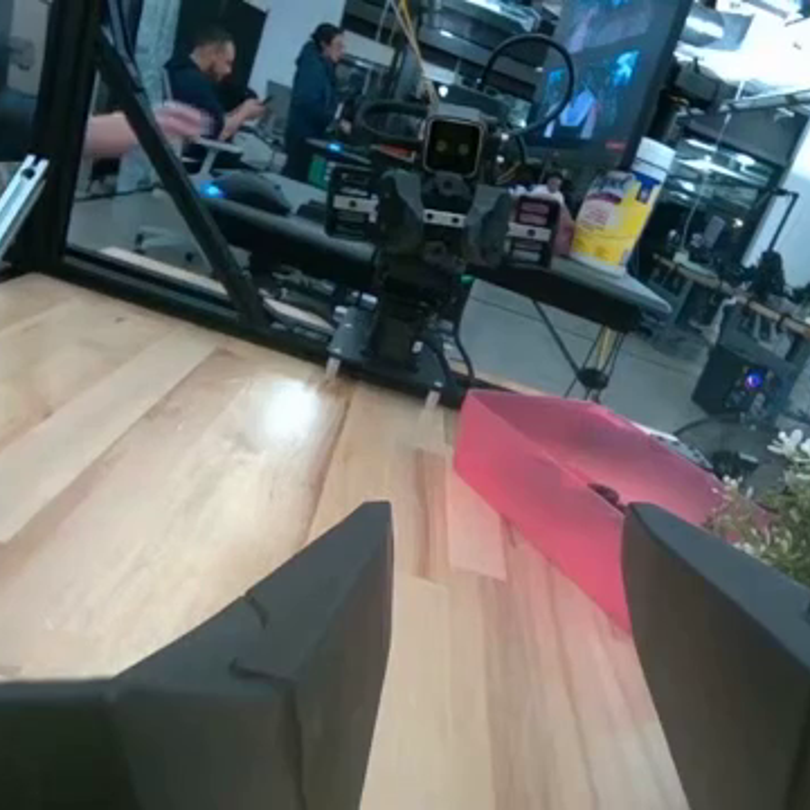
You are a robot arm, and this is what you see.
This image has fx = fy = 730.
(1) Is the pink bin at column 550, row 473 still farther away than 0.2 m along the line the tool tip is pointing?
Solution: yes
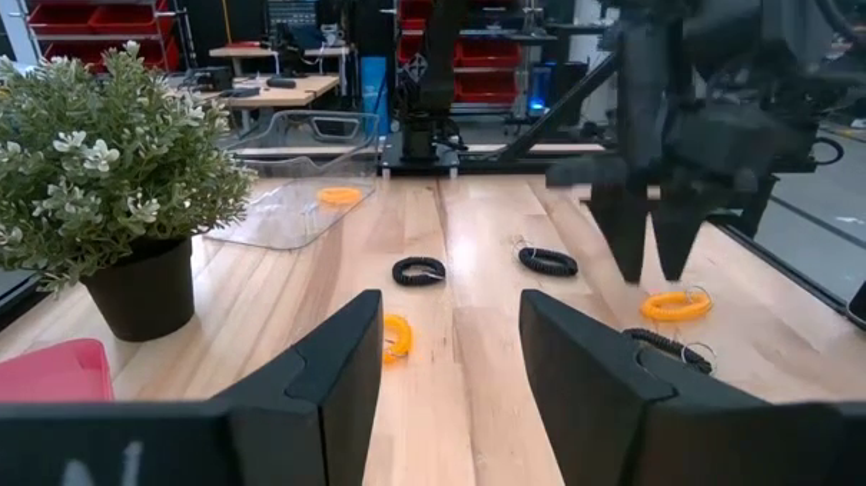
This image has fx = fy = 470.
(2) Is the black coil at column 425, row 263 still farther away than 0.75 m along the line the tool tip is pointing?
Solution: no
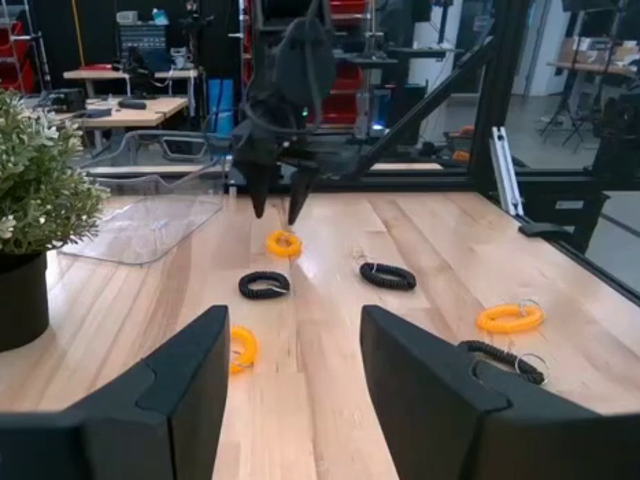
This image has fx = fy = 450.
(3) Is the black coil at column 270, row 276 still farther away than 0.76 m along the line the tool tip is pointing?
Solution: no
